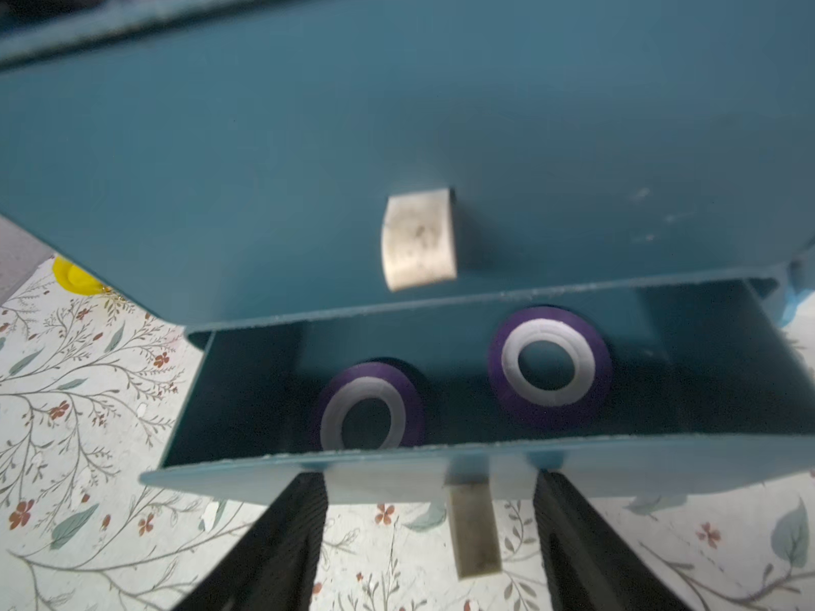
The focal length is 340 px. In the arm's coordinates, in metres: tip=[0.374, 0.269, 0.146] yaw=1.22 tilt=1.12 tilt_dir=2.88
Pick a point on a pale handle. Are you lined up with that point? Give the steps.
Pale handle: pixel (472, 528)
Going straight down, the gripper lands at: (440, 504)
Offset right in the image ≈ 0.010 m
Offset up in the image ≈ -0.006 m
Image right, in the arm's axes = (cos(yaw), sin(yaw)) = (cos(1.22), sin(1.22)) = (0.344, 0.939)
Image up, in the arm's axes = (-sin(yaw), cos(yaw)) = (-0.939, 0.344)
Move = offset right * image right + offset up * image up = 0.010 * (0.344, 0.939) + (-0.006) * (-0.939, 0.344) = (0.009, 0.007) m
New position = tip + move = (0.374, 0.269) + (0.009, 0.007) = (0.383, 0.276) m
Length of the move = sqrt(0.009^2 + 0.007^2) = 0.011 m
Lined up (within 0.02 m)? 0.011 < 0.02, so yes
